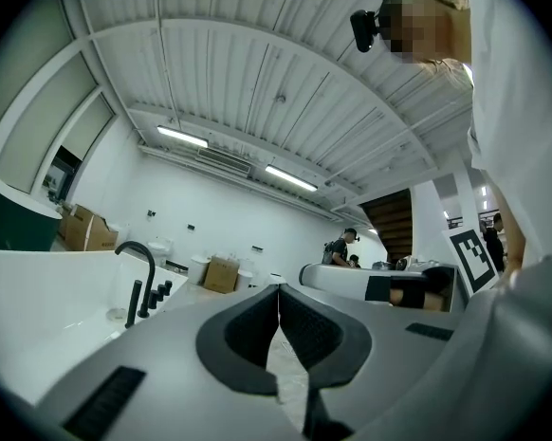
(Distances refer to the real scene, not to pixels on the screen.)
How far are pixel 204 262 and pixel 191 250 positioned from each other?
0.907 meters

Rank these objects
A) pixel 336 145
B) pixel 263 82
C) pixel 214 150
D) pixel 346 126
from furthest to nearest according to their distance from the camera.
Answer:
pixel 214 150
pixel 336 145
pixel 346 126
pixel 263 82

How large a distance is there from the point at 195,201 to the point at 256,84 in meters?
2.992

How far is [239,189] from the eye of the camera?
3.820 meters

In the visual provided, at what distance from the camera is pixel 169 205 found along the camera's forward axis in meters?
3.183

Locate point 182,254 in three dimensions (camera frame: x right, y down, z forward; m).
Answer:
(-2.301, 0.862, 3.154)

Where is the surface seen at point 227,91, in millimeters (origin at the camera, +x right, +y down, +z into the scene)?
(-714, -1855, 1566)

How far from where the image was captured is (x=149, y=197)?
3.013 metres

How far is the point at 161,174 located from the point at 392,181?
5425mm

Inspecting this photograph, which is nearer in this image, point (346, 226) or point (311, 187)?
point (311, 187)

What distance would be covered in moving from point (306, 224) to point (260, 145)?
2.718 meters

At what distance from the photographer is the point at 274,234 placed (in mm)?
3960

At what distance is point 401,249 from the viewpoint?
10.428ft

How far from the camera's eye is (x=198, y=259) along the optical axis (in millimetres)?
2650

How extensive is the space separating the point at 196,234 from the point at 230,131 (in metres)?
2.520

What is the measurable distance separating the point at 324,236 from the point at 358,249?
4.899ft

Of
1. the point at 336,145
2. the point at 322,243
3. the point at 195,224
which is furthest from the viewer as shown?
the point at 322,243

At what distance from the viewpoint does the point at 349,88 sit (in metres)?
1.172

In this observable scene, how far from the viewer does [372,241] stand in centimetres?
491.0

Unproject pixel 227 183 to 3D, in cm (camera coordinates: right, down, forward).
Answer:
(-133.8, -100.6, 373.0)

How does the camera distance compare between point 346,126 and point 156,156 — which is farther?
point 156,156

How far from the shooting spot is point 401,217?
9.225 feet

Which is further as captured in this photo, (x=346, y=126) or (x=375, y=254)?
(x=375, y=254)
